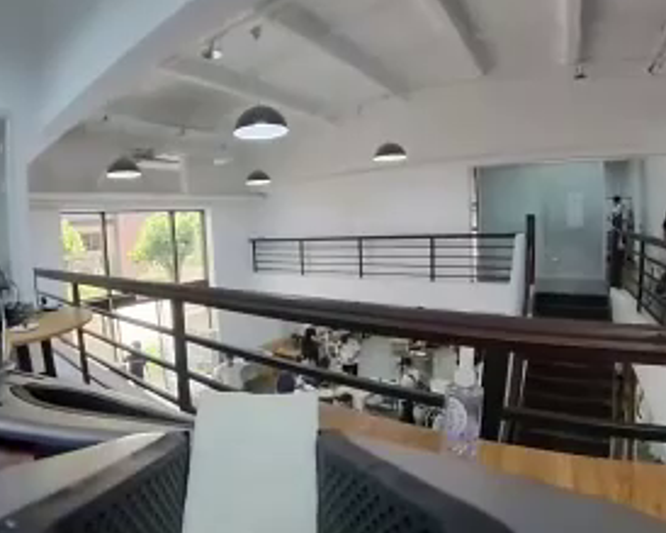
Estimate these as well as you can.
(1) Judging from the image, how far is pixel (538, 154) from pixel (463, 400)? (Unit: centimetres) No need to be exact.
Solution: I'd say 622 centimetres.
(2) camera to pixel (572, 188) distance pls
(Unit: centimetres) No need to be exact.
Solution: About 590 centimetres from the camera.
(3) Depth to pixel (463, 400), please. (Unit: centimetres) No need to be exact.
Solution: It's about 56 centimetres away.
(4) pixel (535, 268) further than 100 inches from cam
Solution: yes
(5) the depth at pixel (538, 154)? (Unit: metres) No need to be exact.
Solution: Somewhere near 5.59 metres.
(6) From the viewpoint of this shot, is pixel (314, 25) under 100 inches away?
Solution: no
